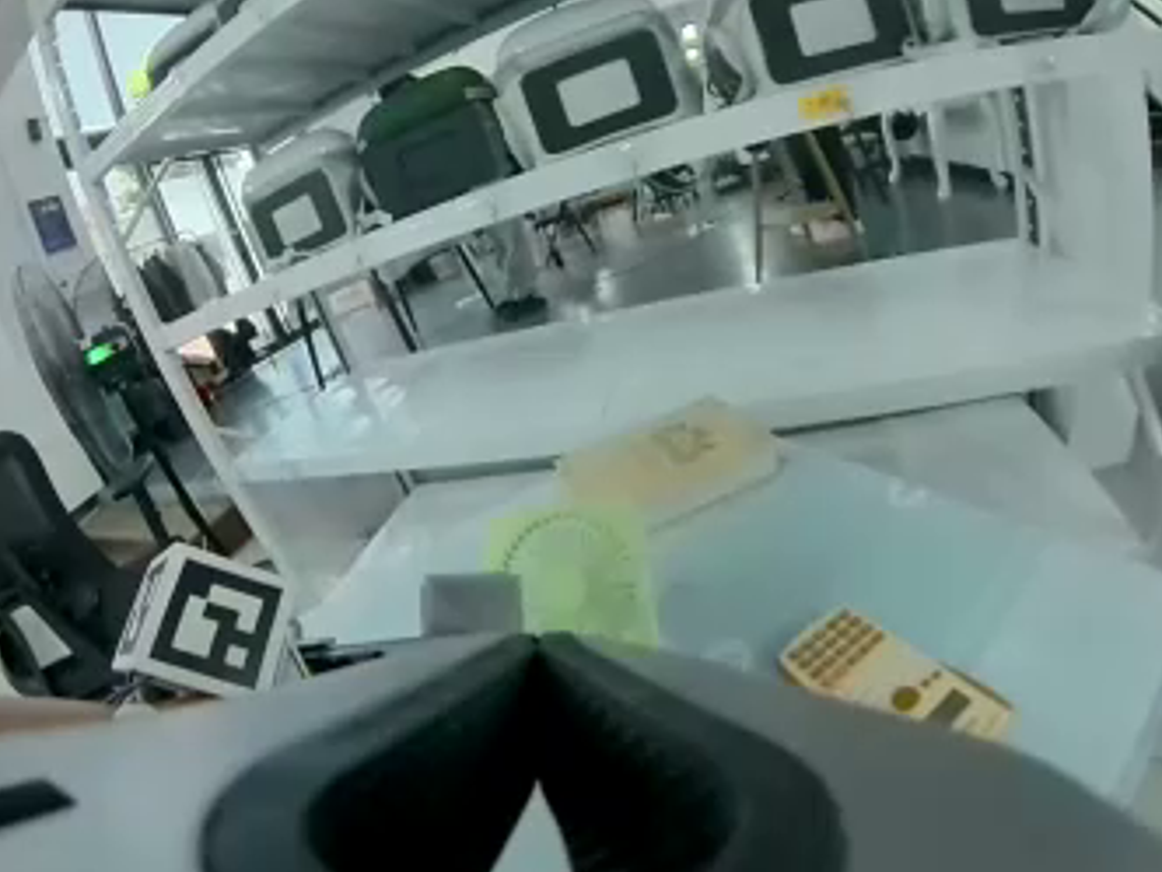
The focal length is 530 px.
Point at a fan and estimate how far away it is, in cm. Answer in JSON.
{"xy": [579, 565], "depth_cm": 40.3}
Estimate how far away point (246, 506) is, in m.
1.273
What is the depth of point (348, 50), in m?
1.070
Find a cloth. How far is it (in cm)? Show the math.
Pixel: (474, 604)
Opposite edges: (420, 607), (521, 600)
Apparent span = √((521 - 420)² + (607 - 600)²) = 101 px
True span ≈ 6.9 cm
Depth = focal length · true span / apparent span = 530 · 6.9 / 101 = 36.2 cm
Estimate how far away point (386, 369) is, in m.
1.572
